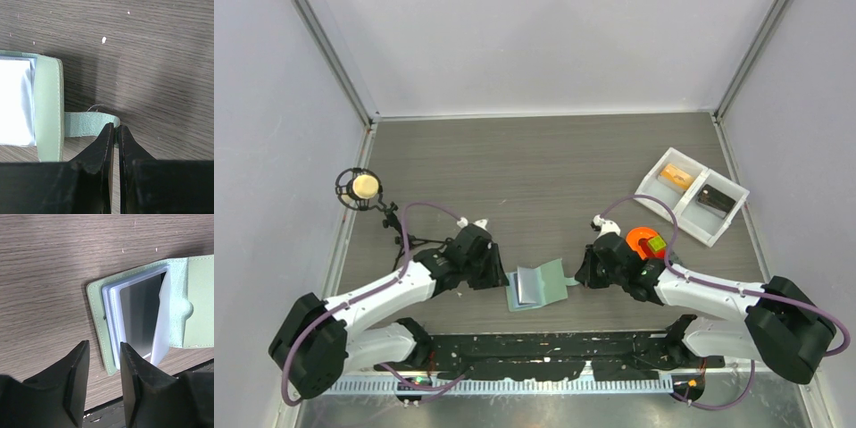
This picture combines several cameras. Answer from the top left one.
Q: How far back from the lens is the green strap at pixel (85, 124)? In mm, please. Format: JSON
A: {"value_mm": 174}
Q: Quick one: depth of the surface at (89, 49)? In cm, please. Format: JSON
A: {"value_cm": 16.9}
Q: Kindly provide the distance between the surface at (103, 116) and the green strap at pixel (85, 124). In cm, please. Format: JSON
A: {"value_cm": 1.9}
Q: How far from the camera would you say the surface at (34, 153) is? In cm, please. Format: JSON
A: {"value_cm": 23.8}
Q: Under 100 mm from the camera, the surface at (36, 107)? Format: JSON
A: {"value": false}
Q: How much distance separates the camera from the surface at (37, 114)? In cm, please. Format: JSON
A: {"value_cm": 17.5}
